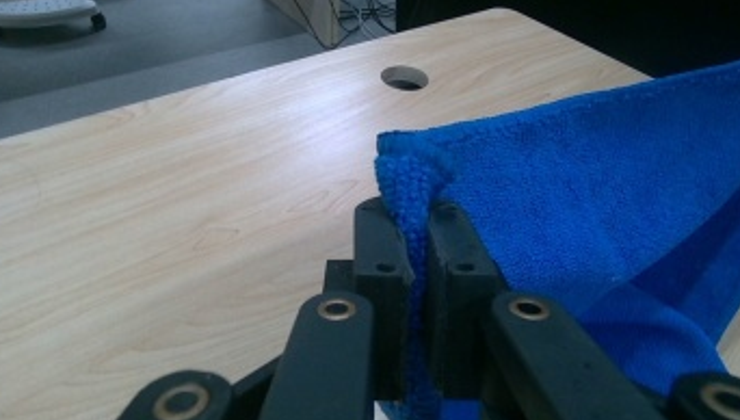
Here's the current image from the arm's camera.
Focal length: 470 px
Point column 371, row 46 has a depth from the camera of fifty-three centimetres.
Point column 167, row 217 is farther from the camera than point column 539, row 122 by nineteen centimetres.
Point column 431, row 243 lies at roughly nine centimetres from the camera.
The distance from the camera to point column 591, row 252 is fifteen centimetres.
